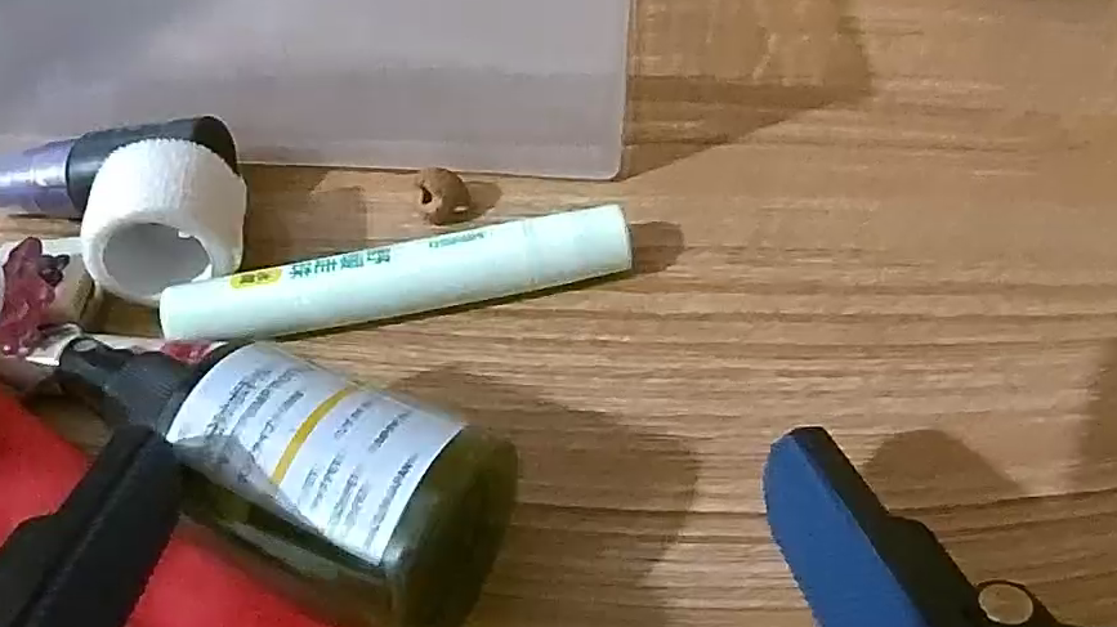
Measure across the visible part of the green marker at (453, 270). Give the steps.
Actual size ≈ 10.9 cm
Edges: (158, 325), (631, 237)
Apparent size = √((631 − 158)² + (325 − 237)²) = 481 px
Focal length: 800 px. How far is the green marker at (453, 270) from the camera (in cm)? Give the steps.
Depth = focal length × actual size / apparent size = 800 × 10.9 / 481 = 18.1 cm
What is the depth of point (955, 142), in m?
0.197
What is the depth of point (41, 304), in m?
0.169
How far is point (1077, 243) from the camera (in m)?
0.165
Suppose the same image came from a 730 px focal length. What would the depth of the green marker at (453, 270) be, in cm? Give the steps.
Depth = focal length × actual size / apparent size = 730 × 10.9 / 481 = 16.5 cm
